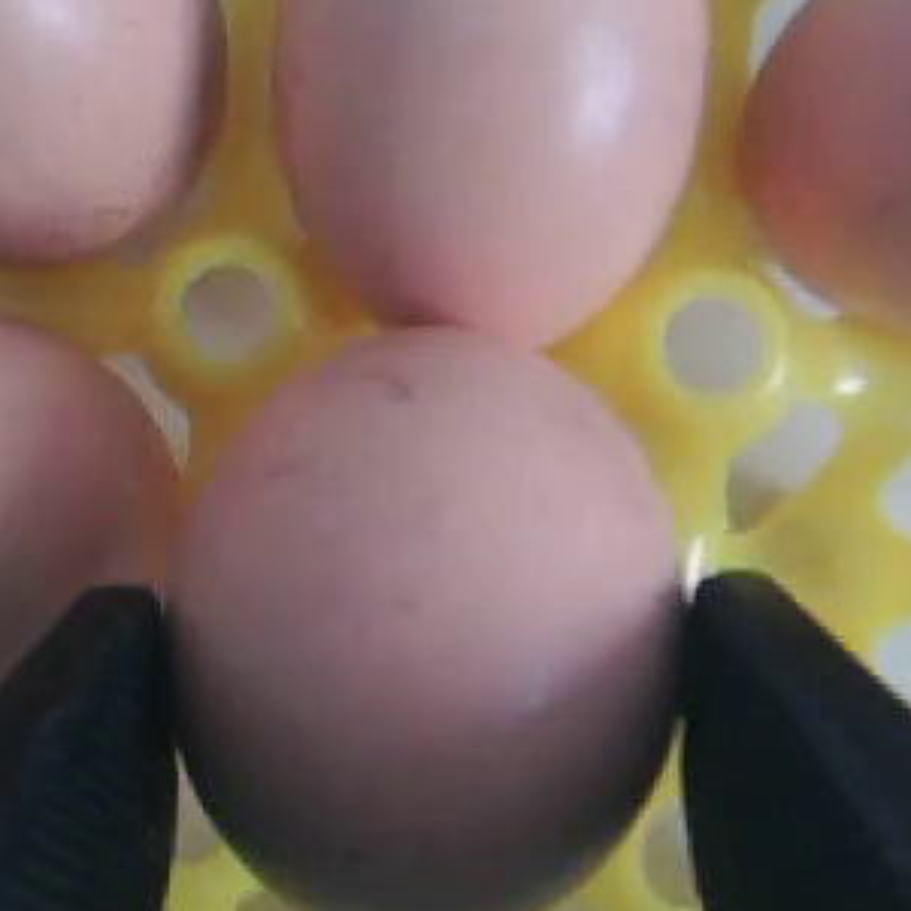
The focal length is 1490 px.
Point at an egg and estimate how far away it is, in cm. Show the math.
Position in the image: (491, 40)
Edge pixels: (283, 8), (707, 80)
Span in the image = sqrt((707 - 283)^2 + (80 - 8)^2) = 430 px
Physical span: about 4.0 cm
Depth = focal length * physical span / span in the image = 1490 * 4.0 / 430 = 13.9 cm
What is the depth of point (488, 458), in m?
0.11
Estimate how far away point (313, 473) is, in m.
0.11
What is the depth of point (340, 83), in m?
0.14
